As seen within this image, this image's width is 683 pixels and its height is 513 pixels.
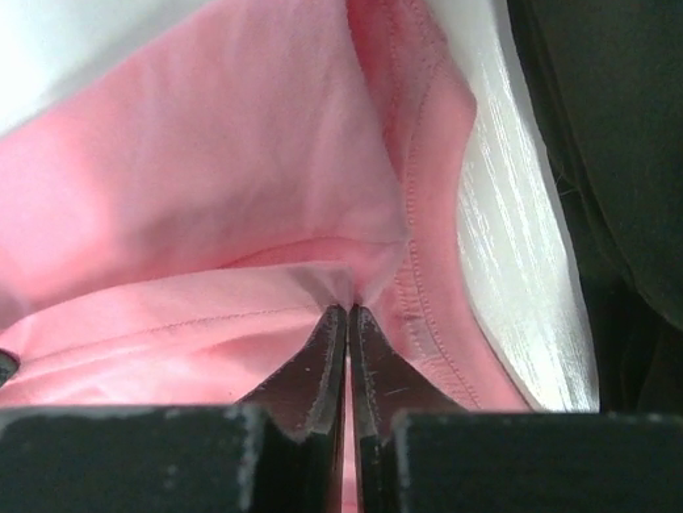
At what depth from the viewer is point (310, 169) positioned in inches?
6.09

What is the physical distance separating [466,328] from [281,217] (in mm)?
70

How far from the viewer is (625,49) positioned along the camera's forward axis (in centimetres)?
8.5

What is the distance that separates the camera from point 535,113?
0.118 m

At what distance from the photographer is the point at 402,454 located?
3.3 cm

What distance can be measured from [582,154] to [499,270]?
6.7 centimetres

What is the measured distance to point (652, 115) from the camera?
8.8cm

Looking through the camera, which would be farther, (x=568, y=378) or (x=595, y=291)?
(x=568, y=378)

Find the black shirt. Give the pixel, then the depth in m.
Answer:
(636, 138), 0.091 m

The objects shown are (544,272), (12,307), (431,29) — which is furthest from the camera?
(12,307)

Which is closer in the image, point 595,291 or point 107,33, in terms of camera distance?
point 595,291

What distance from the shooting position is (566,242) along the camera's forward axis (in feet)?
0.492

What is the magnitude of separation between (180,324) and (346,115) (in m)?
0.098

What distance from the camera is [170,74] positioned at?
15.7cm

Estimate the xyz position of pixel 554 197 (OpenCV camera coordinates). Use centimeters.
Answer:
(6.1, -1.7, 14.6)

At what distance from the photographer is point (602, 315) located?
14.0 cm

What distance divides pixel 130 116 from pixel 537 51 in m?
0.128

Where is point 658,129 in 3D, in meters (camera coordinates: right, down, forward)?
(0.056, -0.022, 0.089)
